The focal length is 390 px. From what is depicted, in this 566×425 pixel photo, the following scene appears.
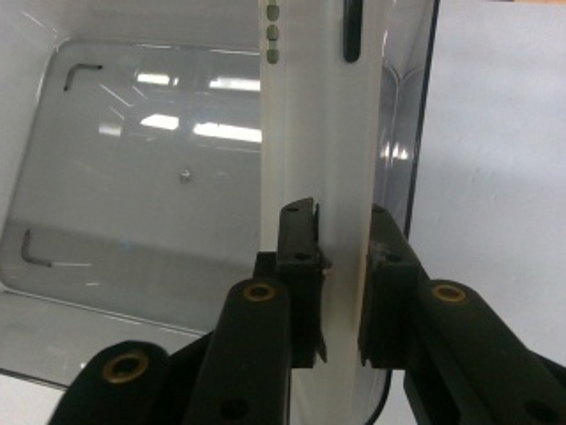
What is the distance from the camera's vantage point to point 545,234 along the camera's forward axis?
0.185 m

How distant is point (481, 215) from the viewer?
0.192 meters

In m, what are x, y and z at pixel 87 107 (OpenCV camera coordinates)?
(-0.122, -0.066, 0.242)

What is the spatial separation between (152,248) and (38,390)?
0.341 feet

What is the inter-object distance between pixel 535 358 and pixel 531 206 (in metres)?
0.161

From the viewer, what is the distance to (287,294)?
0.237 ft

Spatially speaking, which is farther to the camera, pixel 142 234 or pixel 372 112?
pixel 142 234

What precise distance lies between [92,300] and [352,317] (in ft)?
0.618

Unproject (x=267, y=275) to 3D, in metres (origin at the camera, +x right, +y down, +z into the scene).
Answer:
(-0.003, 0.014, 0.083)

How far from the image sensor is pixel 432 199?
198 mm

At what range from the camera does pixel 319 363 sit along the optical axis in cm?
8.8

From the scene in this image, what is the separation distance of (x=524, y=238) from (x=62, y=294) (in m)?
0.253

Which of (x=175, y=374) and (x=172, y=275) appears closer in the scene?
(x=175, y=374)

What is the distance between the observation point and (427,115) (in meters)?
0.204

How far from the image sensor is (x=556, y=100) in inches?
7.62

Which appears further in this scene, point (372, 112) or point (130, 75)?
point (130, 75)

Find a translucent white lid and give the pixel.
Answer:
[321,133]

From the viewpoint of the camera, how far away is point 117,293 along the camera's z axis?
0.220 m
